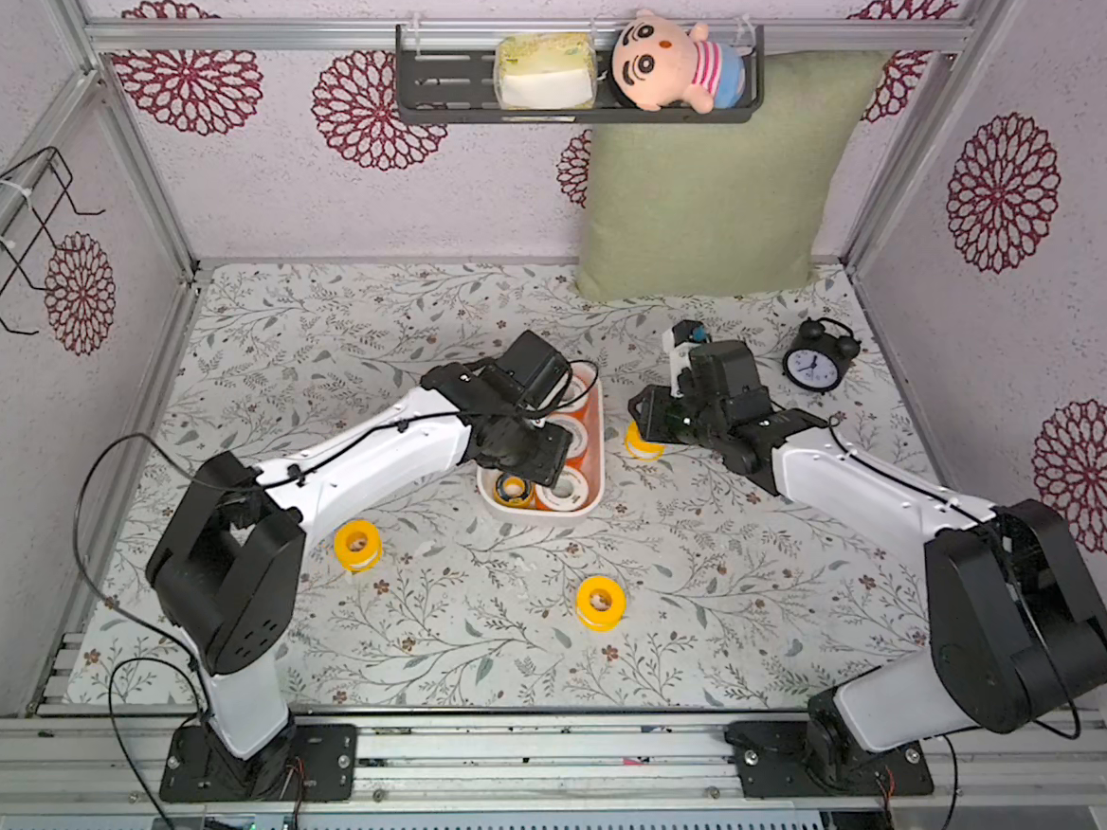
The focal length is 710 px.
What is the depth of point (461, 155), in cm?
113.1
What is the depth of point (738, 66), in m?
0.894
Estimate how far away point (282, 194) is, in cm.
117.5
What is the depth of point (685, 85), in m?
0.886
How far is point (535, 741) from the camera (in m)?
0.778
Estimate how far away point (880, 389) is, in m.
1.078
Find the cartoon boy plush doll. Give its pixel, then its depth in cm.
(660, 63), 85.9 cm
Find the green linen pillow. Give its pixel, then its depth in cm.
(670, 207), 103.5 cm
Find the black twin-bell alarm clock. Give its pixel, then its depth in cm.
(823, 349), 102.1 cm
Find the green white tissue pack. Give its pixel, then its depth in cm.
(536, 72), 91.8 cm
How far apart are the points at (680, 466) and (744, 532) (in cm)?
12.0
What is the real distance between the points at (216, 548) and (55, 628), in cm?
57.4
